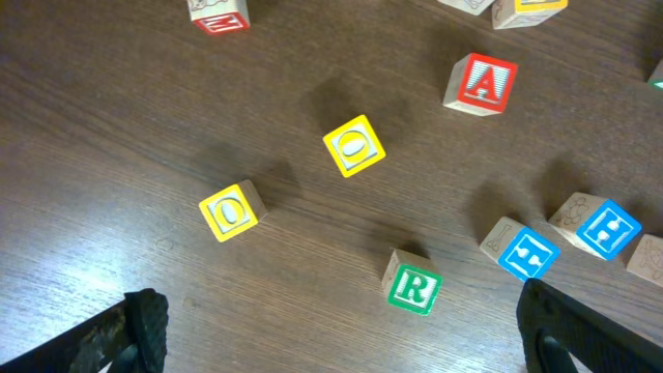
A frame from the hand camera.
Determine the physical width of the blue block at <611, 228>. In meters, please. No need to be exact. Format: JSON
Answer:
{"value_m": 0.03}
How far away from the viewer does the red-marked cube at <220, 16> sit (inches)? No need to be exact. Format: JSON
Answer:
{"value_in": 8}
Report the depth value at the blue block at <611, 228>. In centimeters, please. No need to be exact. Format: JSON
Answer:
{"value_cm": 21}
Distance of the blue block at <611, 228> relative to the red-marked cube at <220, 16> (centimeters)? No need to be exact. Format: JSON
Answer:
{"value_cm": 28}
